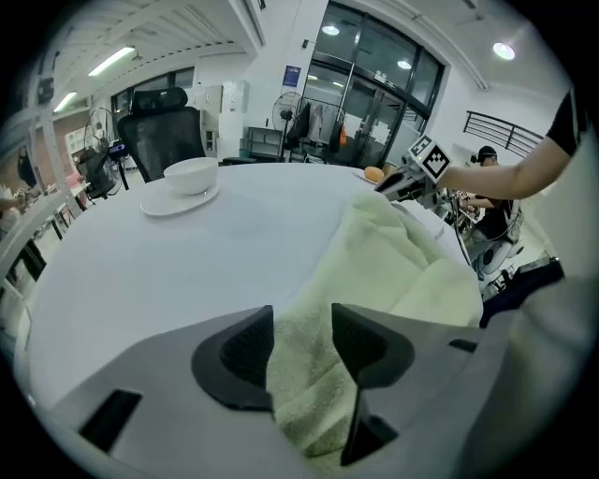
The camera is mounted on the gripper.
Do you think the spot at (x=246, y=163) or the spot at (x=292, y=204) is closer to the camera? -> the spot at (x=292, y=204)
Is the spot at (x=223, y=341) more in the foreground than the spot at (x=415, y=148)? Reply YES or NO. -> YES
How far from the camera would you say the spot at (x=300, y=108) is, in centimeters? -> roughly 221.7 cm
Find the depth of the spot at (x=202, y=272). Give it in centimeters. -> roughly 13.2 cm
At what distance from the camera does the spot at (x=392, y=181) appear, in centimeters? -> roughly 30.4 cm
